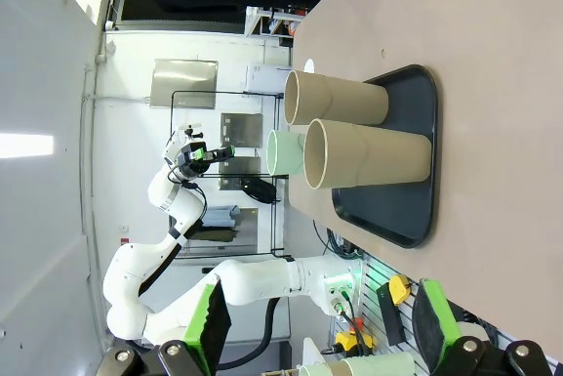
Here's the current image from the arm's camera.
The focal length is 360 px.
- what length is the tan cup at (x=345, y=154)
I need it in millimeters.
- 169 millimeters.
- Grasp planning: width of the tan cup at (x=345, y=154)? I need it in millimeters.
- 71 millimeters.
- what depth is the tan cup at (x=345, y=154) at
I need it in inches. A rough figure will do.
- 16 inches.
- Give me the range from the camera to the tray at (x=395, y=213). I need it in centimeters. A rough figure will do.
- 55 centimeters.
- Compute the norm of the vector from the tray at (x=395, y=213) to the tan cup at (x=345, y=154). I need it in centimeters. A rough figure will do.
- 19 centimeters.
